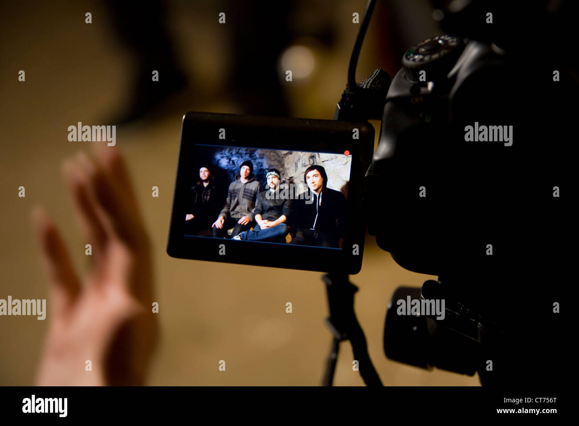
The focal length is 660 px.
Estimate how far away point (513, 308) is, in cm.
23.9
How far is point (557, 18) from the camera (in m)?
0.213
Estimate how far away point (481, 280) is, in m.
0.236
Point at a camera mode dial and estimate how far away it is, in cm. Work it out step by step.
Position in the image: (432, 58)
Opposite edges: (405, 72), (462, 42)
Size in pixels = sqrt((462 - 405)**2 + (72 - 42)**2) = 64 px
Actual size ~ 2.3 cm
Distance from the camera = focal length * actual size / size in pixels = 660 * 2.3 / 64 = 23.7 cm
